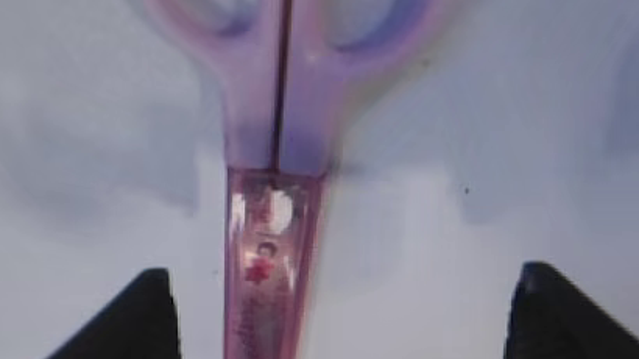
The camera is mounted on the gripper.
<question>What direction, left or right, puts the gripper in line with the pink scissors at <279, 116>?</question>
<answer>left</answer>
